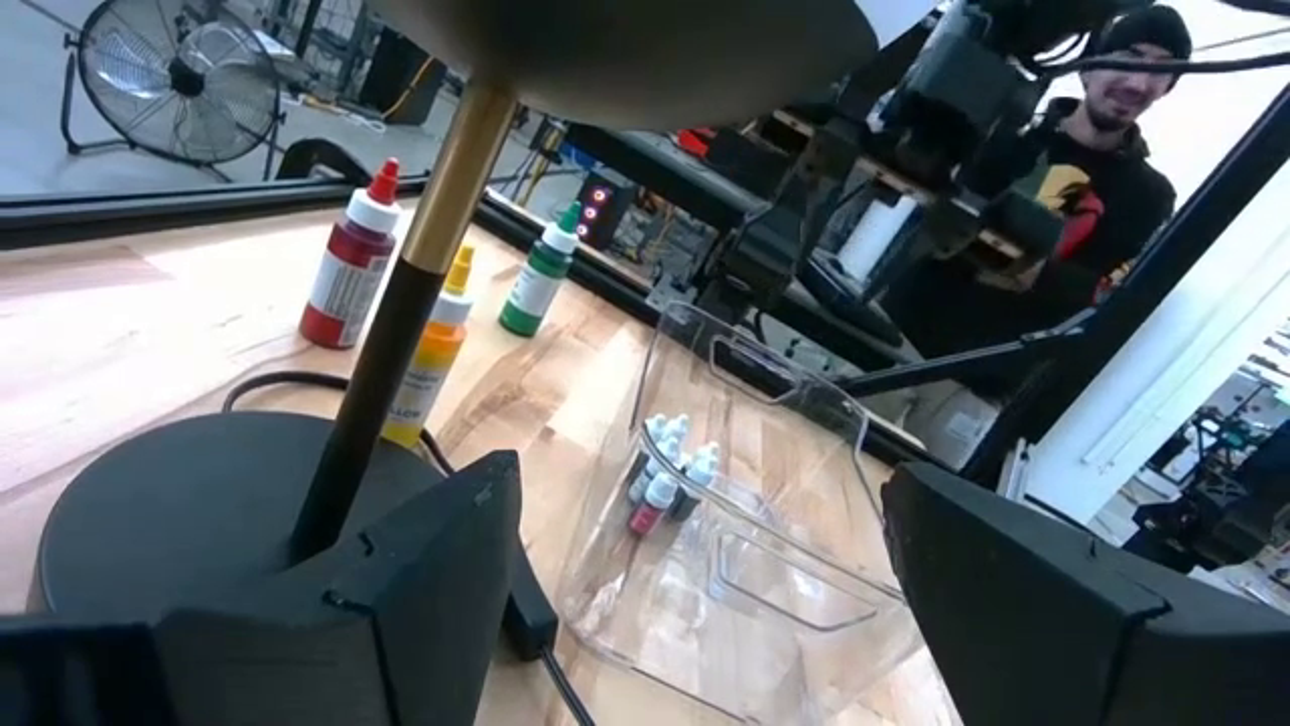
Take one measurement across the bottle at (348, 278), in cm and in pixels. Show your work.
Actual span ≈ 12.4 cm
Edge pixels: (326, 345), (390, 160)
Apparent span = sqrt((390 - 326)^2 + (345 - 160)^2) = 196 px
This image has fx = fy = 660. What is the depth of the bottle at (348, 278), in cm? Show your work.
Depth = focal length * actual span / apparent span = 660 * 12.4 / 196 = 41.8 cm
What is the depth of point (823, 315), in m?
0.853
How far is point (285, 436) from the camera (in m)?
0.280
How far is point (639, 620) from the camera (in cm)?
30.8
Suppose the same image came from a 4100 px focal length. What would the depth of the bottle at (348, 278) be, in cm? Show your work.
Depth = focal length * actual span / apparent span = 4100 * 12.4 / 196 = 259.4 cm
